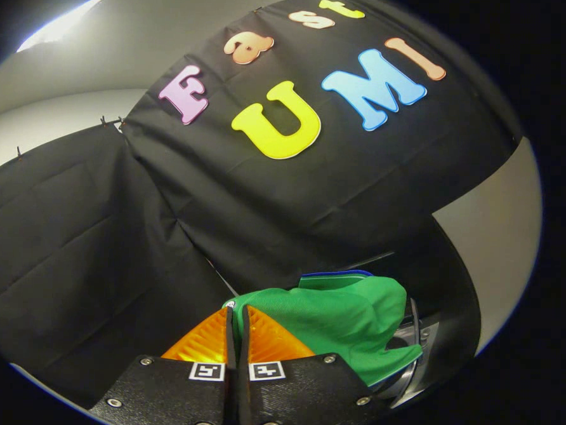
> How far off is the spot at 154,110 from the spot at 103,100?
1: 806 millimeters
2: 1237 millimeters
2
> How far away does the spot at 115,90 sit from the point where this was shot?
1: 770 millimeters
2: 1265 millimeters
2
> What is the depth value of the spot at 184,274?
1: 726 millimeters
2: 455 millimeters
1
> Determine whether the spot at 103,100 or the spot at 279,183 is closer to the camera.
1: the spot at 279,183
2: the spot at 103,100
1
